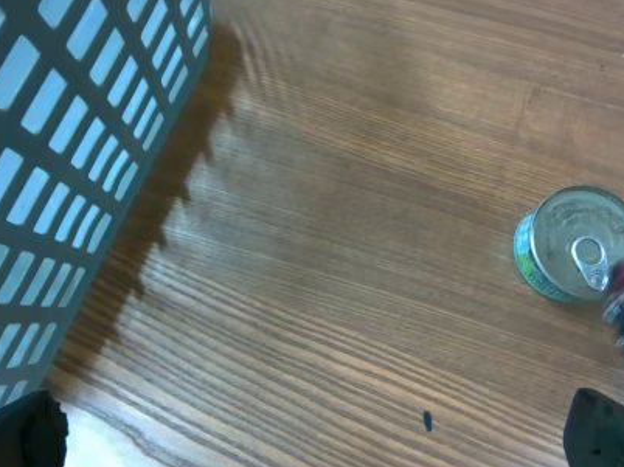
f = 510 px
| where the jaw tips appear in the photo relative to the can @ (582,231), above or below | below |
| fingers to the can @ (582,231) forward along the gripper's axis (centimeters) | 22.2 |
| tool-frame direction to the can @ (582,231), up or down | down |
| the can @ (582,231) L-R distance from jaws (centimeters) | right by 17.2 |
